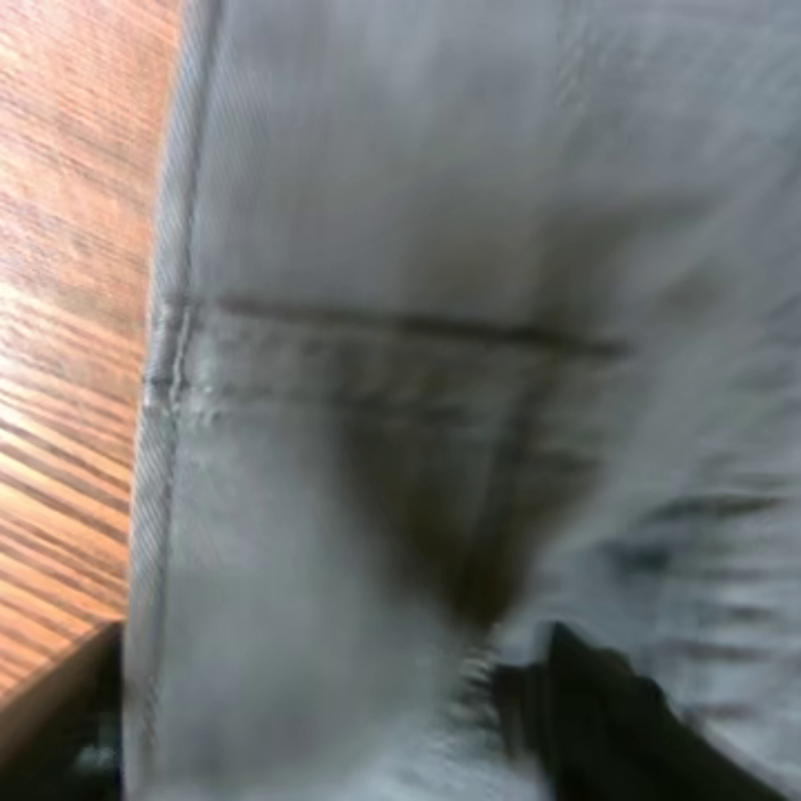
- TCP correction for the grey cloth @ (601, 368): right 2 inches, up 1 inch
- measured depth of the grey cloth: 5 inches
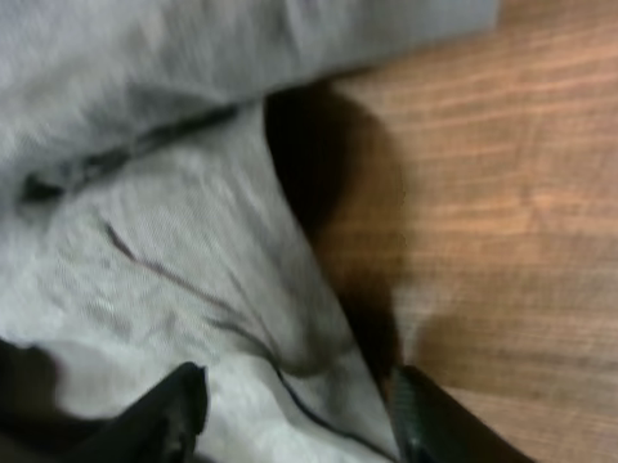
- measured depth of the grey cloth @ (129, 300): 4 inches
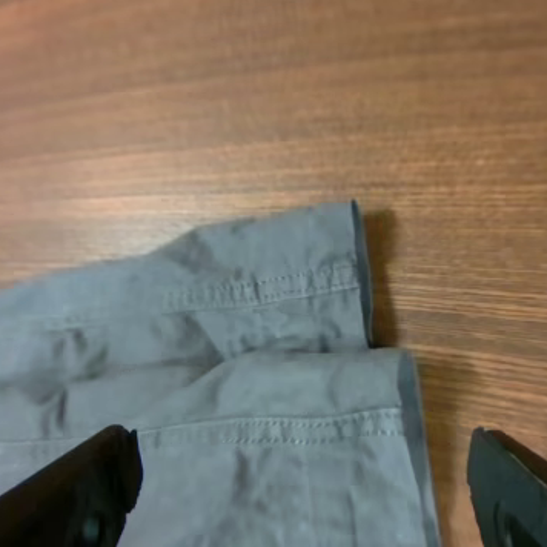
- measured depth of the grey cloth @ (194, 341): 9 inches
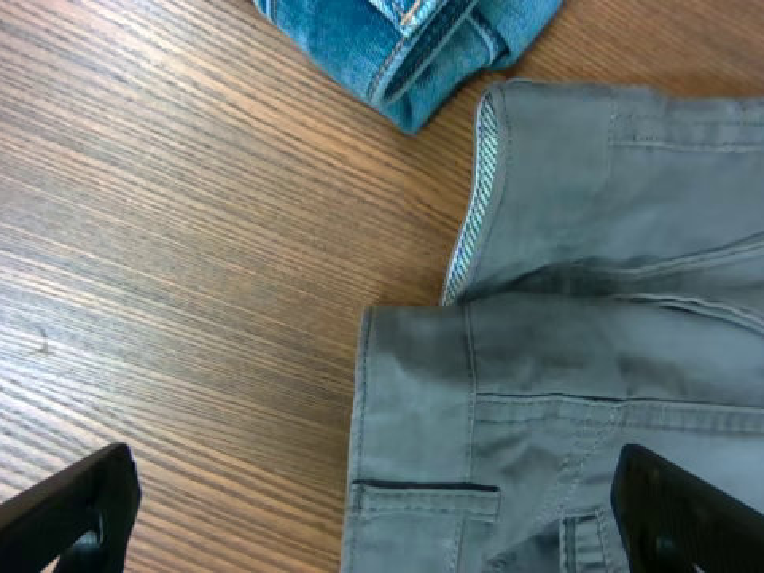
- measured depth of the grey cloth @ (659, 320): 8 inches
